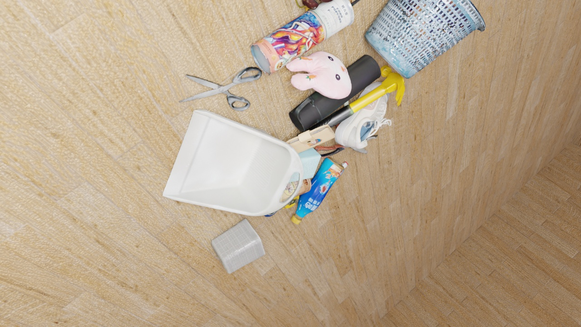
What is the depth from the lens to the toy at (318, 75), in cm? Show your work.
Edge pixels: (285, 66), (351, 84)
Real size across the view ≈ 15.0 cm
Apparent size = √((351 - 285)² + (84 - 66)²) = 68 px
Focal length ≈ 420 px
Distance from the camera = focal length × real size / apparent size = 420 × 15.0 / 68 = 92.6 cm
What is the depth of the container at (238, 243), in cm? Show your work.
Edge pixels: (218, 258), (258, 234)
Real size across the view ≈ 12.3 cm
Apparent size = √((258 - 218)² + (258 - 234)²) = 47 px
Distance from the camera = focal length × real size / apparent size = 420 × 12.3 / 47 = 109.9 cm
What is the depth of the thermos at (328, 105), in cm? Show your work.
Edge pixels: (294, 124), (377, 62)
Real size across the view ≈ 24.9 cm
Apparent size = √((377 - 294)² + (124 - 62)²) = 104 px
Distance from the camera = focal length × real size / apparent size = 420 × 24.9 / 104 = 100.6 cm
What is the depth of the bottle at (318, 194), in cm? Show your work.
Edge pixels: (335, 162), (293, 222)
Real size across the view ≈ 21.4 cm
Apparent size = √((335 - 293)² + (222 - 162)²) = 73 px
Distance from the camera = focal length × real size / apparent size = 420 × 21.4 / 73 = 123.1 cm
